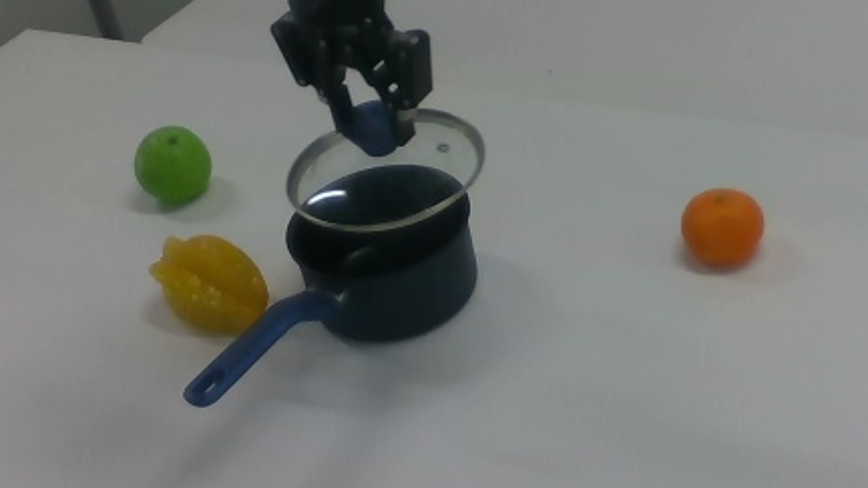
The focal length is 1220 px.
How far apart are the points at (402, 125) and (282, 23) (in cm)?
12.7
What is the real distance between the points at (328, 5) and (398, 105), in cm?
10.6
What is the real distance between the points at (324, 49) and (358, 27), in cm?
4.0
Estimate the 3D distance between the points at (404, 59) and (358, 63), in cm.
4.4
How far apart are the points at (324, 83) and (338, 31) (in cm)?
6.2
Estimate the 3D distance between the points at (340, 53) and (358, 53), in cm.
2.5
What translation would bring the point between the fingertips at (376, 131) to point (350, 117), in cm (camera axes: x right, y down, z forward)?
-2.3, -1.2, 1.3
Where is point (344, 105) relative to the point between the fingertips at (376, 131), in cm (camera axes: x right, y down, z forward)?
-2.7, -2.2, 0.3
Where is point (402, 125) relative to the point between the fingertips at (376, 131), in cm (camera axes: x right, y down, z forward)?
2.5, -0.4, -3.4
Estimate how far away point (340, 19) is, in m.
0.91
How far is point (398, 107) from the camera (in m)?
0.97
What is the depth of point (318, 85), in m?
1.00
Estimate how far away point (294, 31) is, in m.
0.98
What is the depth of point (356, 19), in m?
0.91
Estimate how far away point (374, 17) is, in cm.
92.3
